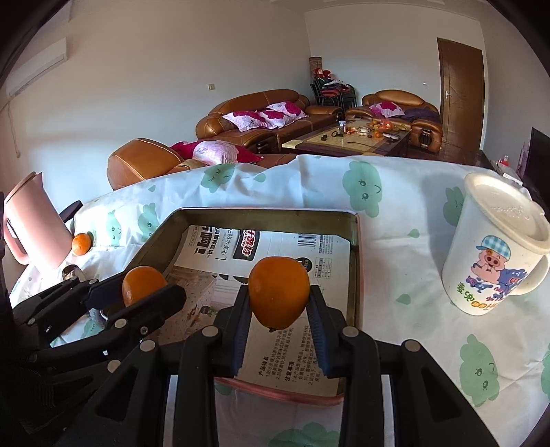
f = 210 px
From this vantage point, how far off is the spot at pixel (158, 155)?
1.04 metres.
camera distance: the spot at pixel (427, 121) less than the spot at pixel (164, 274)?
Nope.
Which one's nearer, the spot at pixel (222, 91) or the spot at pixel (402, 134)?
The spot at pixel (402, 134).
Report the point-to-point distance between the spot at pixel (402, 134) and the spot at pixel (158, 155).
2.00 metres.
